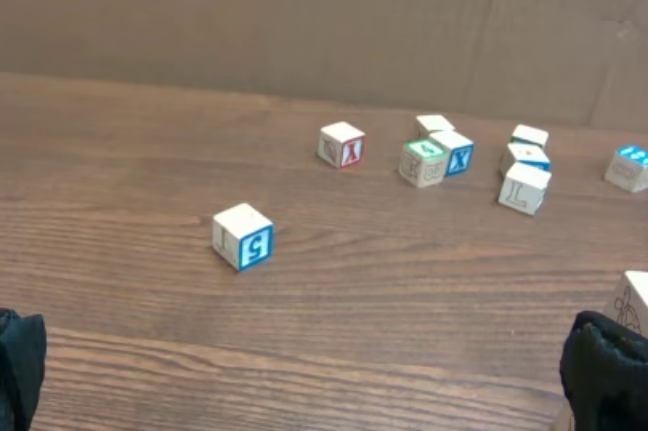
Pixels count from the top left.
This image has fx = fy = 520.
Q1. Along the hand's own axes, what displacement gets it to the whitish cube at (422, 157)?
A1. 12.0 centimeters to the right; 12.8 centimeters down; 33.6 centimeters forward.

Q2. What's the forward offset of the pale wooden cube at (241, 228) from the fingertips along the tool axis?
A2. 22.3 centimeters.

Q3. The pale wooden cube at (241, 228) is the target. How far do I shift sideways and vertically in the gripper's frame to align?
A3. 2.9 centimeters to the left; 12.6 centimeters down.

